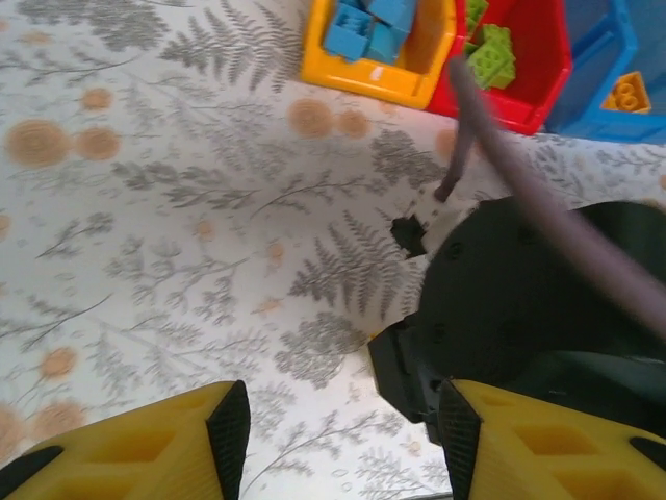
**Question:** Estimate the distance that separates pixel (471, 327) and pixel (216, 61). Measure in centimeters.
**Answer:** 34.0 centimeters.

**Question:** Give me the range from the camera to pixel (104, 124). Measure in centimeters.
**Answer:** 31.8 centimeters.

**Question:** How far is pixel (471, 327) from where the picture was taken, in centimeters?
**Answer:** 11.8 centimeters.

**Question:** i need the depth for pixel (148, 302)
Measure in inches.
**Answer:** 11.6 inches.

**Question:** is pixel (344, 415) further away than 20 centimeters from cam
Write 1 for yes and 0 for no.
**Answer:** 1

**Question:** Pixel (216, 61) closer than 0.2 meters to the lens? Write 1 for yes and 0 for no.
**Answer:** 0

